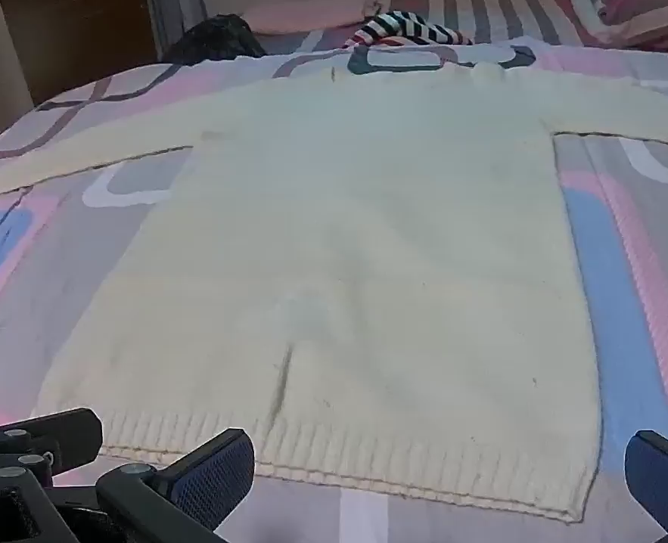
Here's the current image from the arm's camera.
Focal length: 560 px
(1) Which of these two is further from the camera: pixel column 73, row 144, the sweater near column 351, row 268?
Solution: Looks like pixel column 73, row 144.
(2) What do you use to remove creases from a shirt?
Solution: An iron
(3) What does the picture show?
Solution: A cream knitted sweater lies spread out on a patterned bed cover, with dark gripper fingers at the bottom edge.
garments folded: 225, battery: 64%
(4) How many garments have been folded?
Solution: 225 garments
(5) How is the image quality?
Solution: The image is a little soft, with fairly even but dull indoor lighting.
